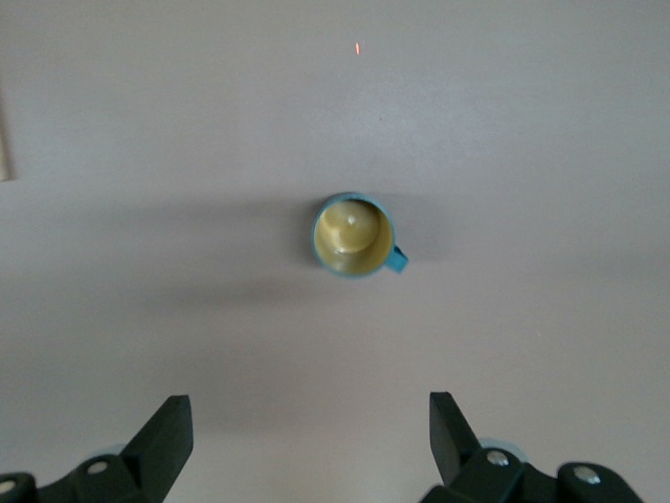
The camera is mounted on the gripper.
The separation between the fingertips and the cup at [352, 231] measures thirty-four centimetres.
